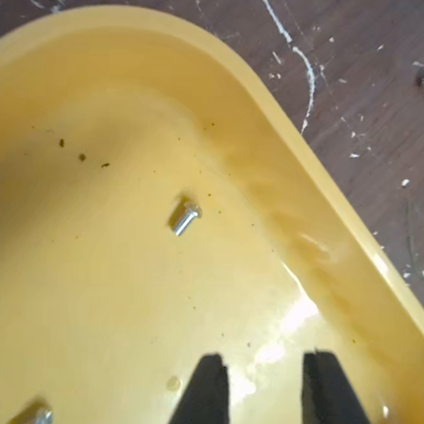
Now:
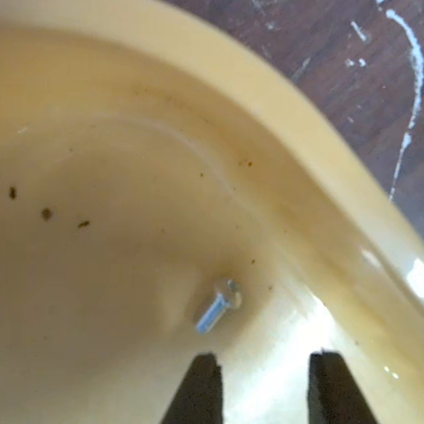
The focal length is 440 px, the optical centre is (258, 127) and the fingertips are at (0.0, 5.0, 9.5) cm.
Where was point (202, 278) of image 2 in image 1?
[179, 202]
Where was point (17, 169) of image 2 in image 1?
[64, 128]
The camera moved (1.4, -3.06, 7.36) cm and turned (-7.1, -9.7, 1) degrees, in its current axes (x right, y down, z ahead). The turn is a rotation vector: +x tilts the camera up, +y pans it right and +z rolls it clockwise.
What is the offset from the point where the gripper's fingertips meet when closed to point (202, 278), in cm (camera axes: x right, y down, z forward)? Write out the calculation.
Match in image 1: (179, 202)
Lens distortion: small
Without the rotation = (179, 202) rotated by (7.1, 9.7, -1) degrees = (256, 147)
Parallax in y = 147 - 278 = -131 px
Pixels from centre = 147 - 127 = 20 px
Depth = (focal length · move down - pixels from centre · move ahead) / parallax = (440 · (-3.06) - 20 · 7.36) / (-131) = (-1346.4 - 147.2) / (-131) = -1493.6 / (-131) = 11.4 cm
Right of the camera ≈ -1.5 cm
Down from the camera ≈ 3.7 cm
From the fingertips = (right, down, depth) - fingertips = (-1.5, 3.7, 11.4) - (0.0, 5.0, 9.5) = (-1.5, -1.3, 1.9) cm
Is that point where the fingertips would close? no
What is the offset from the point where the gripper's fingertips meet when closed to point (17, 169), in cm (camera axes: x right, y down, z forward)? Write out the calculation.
Match in image 1: (64, 128)
Lens distortion: small
Without the rotation = (64, 128) rotated by (7.1, 9.7, -1) degrees = (146, 77)
Parallax in x = 146 - 17 = 129 px
Pixels from centre = 146 - 258 = -112 px
Depth = (focal length · move right - pixels from centre · move ahead) / parallax = (440 · 1.4 - (-112) · 7.36) / 129 = (616 - (-824.32)) / 129 = 1440.32 / 129 = 11.2 cm
Right of the camera = (x - centre x) · depth / focal length = (17 - 258) · 11.2 / 440 = -6.1 cm
Down from the camera = (y - centre y) · depth / focal length = (169 - 127) · 11.2 / 440 = 1.1 cm
From the fingertips = (right, down, depth) - fingertips = (-6.1, 1.1, 11.2) - (0.0, 5.0, 9.5) = (-6.1, -3.9, 1.7) cm
Is that point where the fingertips would close? no
